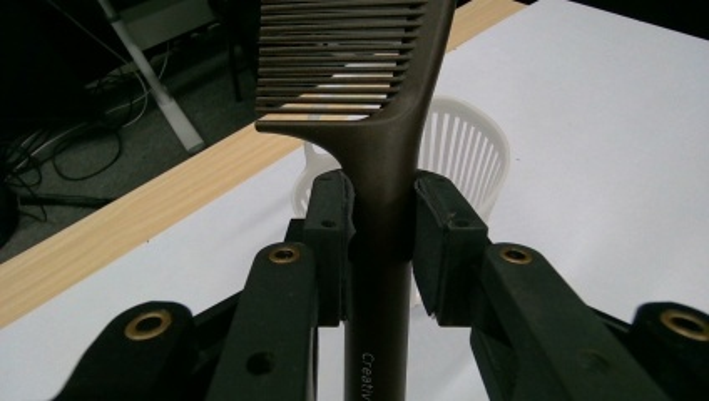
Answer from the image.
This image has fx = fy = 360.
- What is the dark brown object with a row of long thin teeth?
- It is a comb.
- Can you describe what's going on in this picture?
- A black two-fingered gripper is holding an object upright by its handle. Behind it, a slotted plastic container stands on a table with a white surface and a wood-coloured edge. Beyond the table, cables lie on a dark floor.
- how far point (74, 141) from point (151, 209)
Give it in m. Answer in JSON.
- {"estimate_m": 1.52}
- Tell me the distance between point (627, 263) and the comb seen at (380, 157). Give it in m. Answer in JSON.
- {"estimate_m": 0.26}
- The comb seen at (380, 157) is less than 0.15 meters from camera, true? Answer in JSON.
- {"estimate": true}
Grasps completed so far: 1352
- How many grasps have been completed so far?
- 1352 grasps
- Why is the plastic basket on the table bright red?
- It isn't red; it's white.
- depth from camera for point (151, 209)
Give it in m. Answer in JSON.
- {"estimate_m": 0.37}
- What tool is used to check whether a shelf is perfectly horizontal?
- A spirit level
